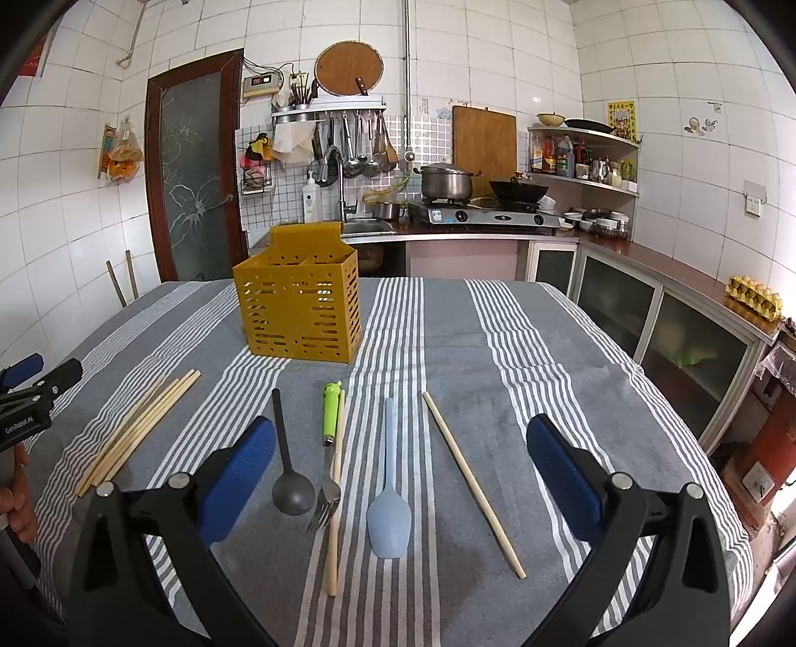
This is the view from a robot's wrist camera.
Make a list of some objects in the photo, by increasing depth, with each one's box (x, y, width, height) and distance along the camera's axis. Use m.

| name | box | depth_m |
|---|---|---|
| wooden chopstick | [326, 389, 20, 208] | 0.161 |
| wooden chopstick | [422, 392, 104, 187] | 0.164 |
| light blue spatula | [366, 398, 46, 161] | 0.191 |
| metal fork | [307, 382, 34, 150] | 0.210 |
| black ladle | [272, 389, 43, 127] | 0.211 |
| wooden chopstick | [103, 371, 98, 110] | 0.334 |
| yellow plastic basket | [233, 222, 129, 141] | 0.353 |
| gas stove | [409, 199, 152, 34] | 1.253 |
| stainless steel pot | [414, 163, 67, 38] | 1.261 |
| black wok | [490, 178, 58, 26] | 1.303 |
| stainless steel pot | [590, 159, 20, 25] | 1.332 |
| white soap bottle | [302, 171, 20, 52] | 1.456 |
| stainless steel pot | [373, 202, 32, 18] | 1.517 |
| wooden cutting board | [452, 106, 65, 92] | 1.520 |

